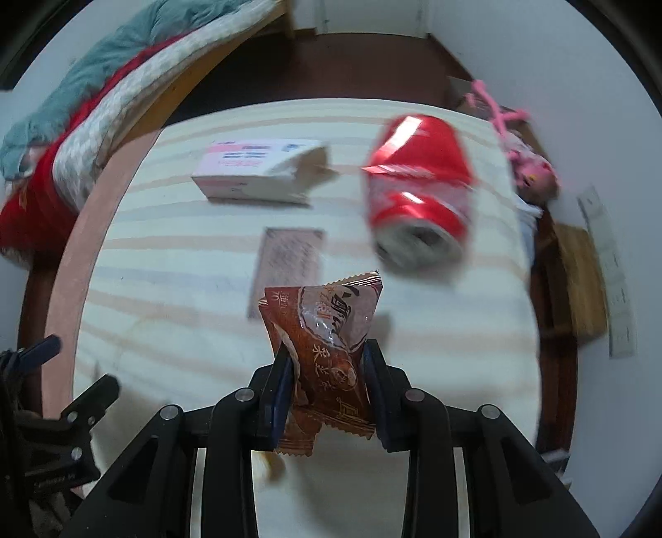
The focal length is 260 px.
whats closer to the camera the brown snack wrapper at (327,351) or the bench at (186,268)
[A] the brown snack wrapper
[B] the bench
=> [A] the brown snack wrapper
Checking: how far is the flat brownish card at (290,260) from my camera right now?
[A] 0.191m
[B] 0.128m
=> [A] 0.191m
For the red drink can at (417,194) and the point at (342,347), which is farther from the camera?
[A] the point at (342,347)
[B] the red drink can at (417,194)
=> [B] the red drink can at (417,194)
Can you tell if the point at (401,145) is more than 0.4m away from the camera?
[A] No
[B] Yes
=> [A] No
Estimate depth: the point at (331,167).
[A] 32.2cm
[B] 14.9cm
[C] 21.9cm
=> [C] 21.9cm
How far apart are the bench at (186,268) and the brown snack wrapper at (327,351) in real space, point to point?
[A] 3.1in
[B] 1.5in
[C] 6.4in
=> [C] 6.4in
